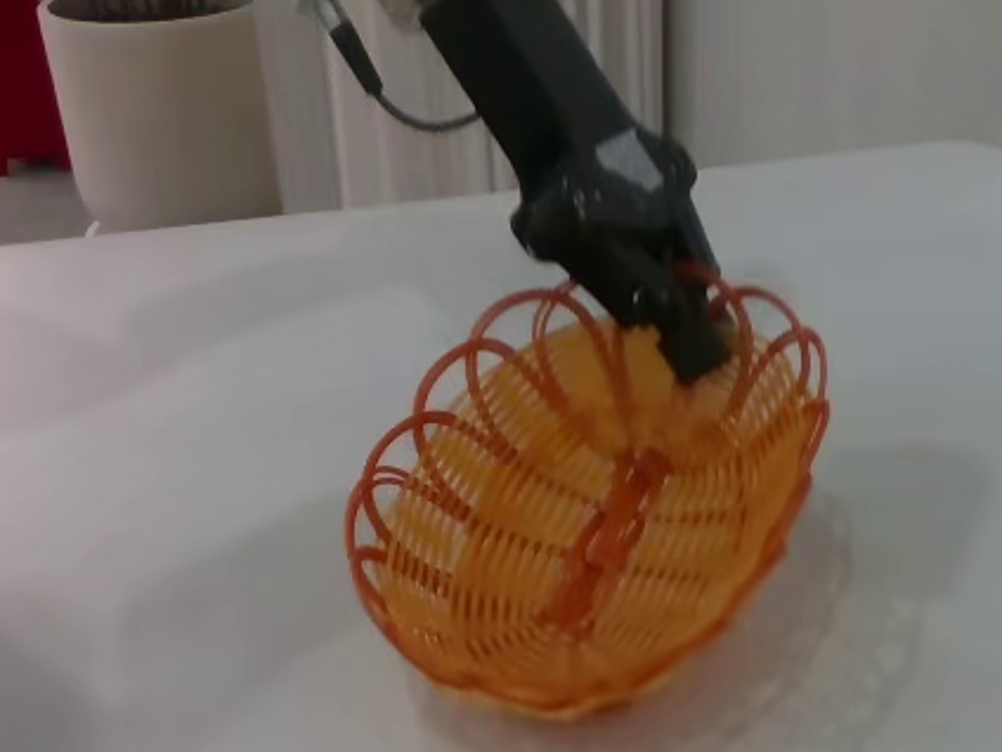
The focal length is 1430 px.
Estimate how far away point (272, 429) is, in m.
0.551
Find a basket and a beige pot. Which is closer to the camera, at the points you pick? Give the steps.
Basket: at (596, 521), depth ≈ 43.8 cm
Beige pot: at (157, 93), depth ≈ 203.6 cm
Depths: 43.8 < 203.6
Answer: basket
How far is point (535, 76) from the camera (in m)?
0.416
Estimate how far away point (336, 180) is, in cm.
204.7
